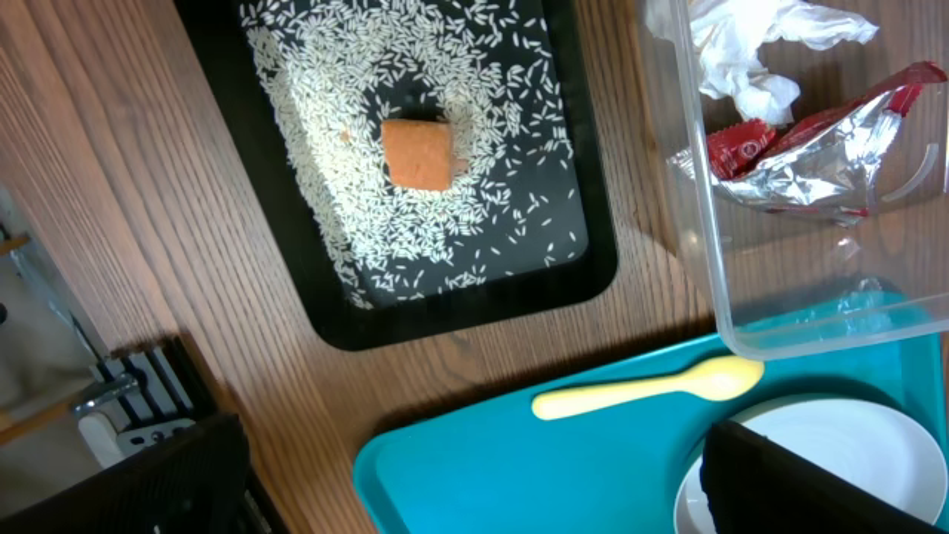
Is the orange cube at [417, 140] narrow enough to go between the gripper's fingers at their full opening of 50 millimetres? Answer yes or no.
Yes.

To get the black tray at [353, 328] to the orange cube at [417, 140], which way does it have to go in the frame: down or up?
up

